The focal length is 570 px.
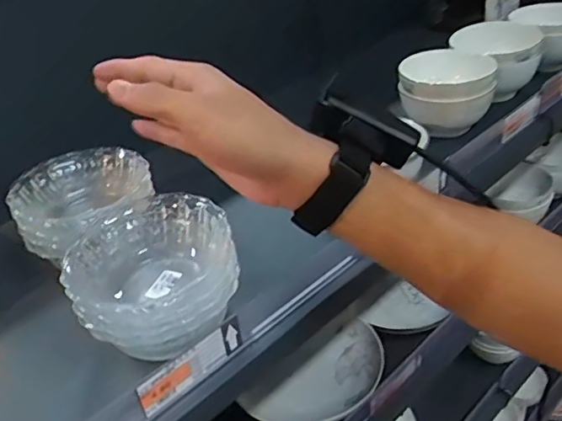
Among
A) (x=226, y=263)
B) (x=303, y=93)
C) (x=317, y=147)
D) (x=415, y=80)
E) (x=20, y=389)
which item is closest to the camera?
(x=317, y=147)

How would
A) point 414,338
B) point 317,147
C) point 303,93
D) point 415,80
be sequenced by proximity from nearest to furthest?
point 317,147
point 415,80
point 414,338
point 303,93

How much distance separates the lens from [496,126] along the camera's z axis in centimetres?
66.0

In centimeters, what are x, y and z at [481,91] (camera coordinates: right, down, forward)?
(22.7, -13.5, 64.5)

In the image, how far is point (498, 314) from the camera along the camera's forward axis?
15.67 inches

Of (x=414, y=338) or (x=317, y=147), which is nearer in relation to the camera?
(x=317, y=147)

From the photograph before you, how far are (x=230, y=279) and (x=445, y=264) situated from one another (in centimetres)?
16.7

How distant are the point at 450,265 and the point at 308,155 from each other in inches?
4.92

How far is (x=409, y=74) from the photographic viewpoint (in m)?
0.671

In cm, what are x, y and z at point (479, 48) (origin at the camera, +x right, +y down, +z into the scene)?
(25.9, -21.2, 74.6)

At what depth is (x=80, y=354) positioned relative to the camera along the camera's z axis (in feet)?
1.717

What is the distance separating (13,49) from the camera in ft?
2.201

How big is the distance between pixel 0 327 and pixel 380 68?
0.864 m

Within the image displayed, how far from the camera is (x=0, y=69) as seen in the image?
2.258 ft

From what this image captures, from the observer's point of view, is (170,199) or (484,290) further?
(170,199)

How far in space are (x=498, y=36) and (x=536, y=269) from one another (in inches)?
18.33

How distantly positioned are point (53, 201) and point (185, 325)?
263 mm

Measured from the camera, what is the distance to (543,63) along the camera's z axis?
2.453 feet

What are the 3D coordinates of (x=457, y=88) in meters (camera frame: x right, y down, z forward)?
(0.197, -0.136, 0.636)

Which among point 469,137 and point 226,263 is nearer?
point 226,263

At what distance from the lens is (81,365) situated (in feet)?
1.714

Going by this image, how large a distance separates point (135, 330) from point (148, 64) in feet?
0.636

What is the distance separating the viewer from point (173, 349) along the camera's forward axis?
0.447 meters
